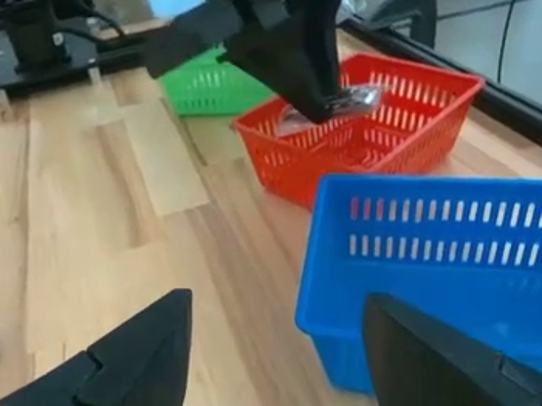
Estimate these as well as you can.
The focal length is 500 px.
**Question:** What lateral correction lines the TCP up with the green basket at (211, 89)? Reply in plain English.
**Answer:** Compared with the fingertips, the green basket sits off to the side by 3.8 centimetres to the left.

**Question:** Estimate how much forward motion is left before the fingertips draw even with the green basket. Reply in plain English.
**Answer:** Projected onto the approach axis, the distance from the fingertips to the green basket comes to 38.0 centimetres.

